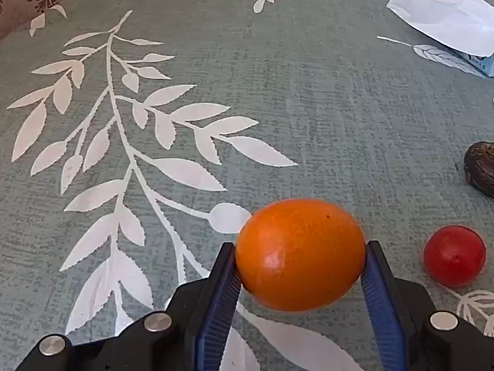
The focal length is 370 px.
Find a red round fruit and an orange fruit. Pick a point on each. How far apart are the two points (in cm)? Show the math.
Red round fruit: pixel (454, 253), depth ≈ 14.9 cm
Orange fruit: pixel (299, 253), depth ≈ 10.0 cm
Gap across the image ≈ 7.1 cm
Depth gap = 14.9 - 10.0 = 4.9 cm
Distance = sqrt(gap across the image^2 + depth gap^2) = sqrt(7.1^2 + 4.9^2) = 8.6 cm
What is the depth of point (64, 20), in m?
0.32
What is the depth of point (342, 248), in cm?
10.4
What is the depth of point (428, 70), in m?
0.30
